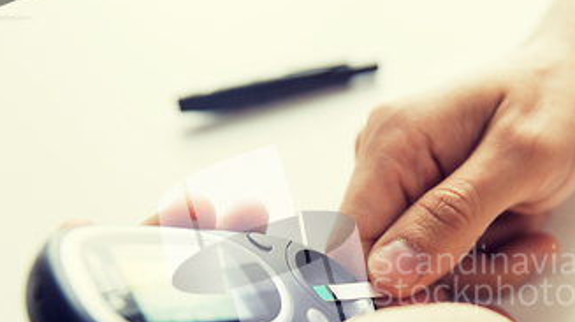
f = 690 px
How far from the camera would you say the black lancet pen @ (x=273, y=88) is? Measure in mm. Roughly is fine.
Approximately 327 mm

Depth comparison between the surface at (x=72, y=101) and the glucometer @ (x=189, y=289): which is farther?
The surface at (x=72, y=101)

Is the surface at (x=139, y=197) nearer the camera than the surface at (x=57, y=310) is?
No

Which of the surface at (x=283, y=152) and the glucometer screen @ (x=174, y=305) is at the greater distance from the camera?
The surface at (x=283, y=152)

In the actual world, the black lancet pen @ (x=273, y=88) is how far from the glucometer @ (x=189, y=289)? Measure in mm. Roughly is fine.
Approximately 170 mm

